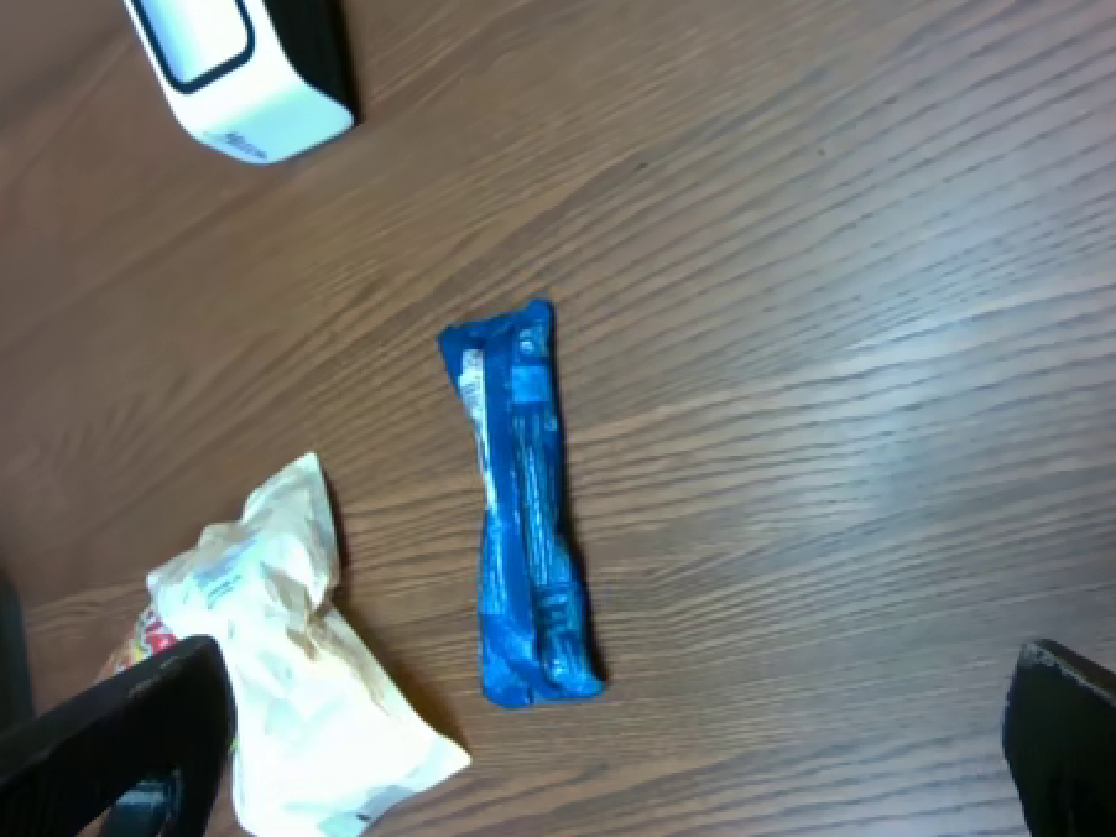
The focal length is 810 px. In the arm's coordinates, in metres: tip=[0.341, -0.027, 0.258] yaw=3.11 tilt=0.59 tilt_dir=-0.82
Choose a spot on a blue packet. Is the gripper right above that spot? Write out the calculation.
Blue packet: at (525, 503)
Spot straight below the gripper: (892, 460)
Offset right in the picture ≈ -0.172 m
Offset up in the picture ≈ -0.029 m
Picture right, in the arm's axes = (cos(yaw), sin(yaw)) = (cos(3.11), sin(3.11)) = (-1.000, 0.032)
Picture up, in the arm's axes = (-sin(yaw), cos(yaw)) = (-0.032, -1.000)
Move = offset right · picture right + offset up · picture up = -0.172 · (-1.000, 0.032) + (-0.029) · (-0.032, -1.000) = (0.173, 0.023) m
Goal = tip + move = (0.341, -0.027) + (0.173, 0.023) = (0.514, -0.004) m
Length of the move = √(0.173² + 0.023²) = 0.175 m
Lined up (within 0.02 m)? 0.175 ≥ 0.02, so no
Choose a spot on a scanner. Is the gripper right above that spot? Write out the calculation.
Scanner: at (228, 48)
Spot straight below the gripper: (892, 460)
Offset right in the picture ≈ -0.326 m
Offset up in the picture ≈ 0.205 m
Picture right, in the arm's axes = (cos(yaw), sin(yaw)) = (cos(3.11), sin(3.11)) = (-1.000, 0.032)
Picture up, in the arm's axes = (-sin(yaw), cos(yaw)) = (-0.032, -1.000)
Move = offset right · picture right + offset up · picture up = -0.326 · (-1.000, 0.032) + 0.205 · (-0.032, -1.000) = (0.319, -0.215) m
Goal = tip + move = (0.341, -0.027) + (0.319, -0.215) = (0.660, -0.242) m
Length of the move = √(0.319² + (-0.215)²) = 0.385 m
Lined up (within 0.02 m)? 0.385 ≥ 0.02, so no
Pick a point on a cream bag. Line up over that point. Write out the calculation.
Cream bag: at (303, 652)
Spot straight below the gripper: (892, 460)
Offset right in the picture ≈ -0.302 m
Offset up in the picture ≈ -0.119 m
Picture right, in the arm's axes = (cos(yaw), sin(yaw)) = (cos(3.11), sin(3.11)) = (-1.000, 0.032)
Picture up, in the arm's axes = (-sin(yaw), cos(yaw)) = (-0.032, -1.000)
Move = offset right · picture right + offset up · picture up = -0.302 · (-1.000, 0.032) + (-0.119) · (-0.032, -1.000) = (0.306, 0.109) m
Goal = tip + move = (0.341, -0.027) + (0.306, 0.109) = (0.647, 0.082) m
Length of the move = √(0.306² + 0.109²) = 0.325 m
Lined up already (within 0.02 m)? 0.325 ≥ 0.02, so no
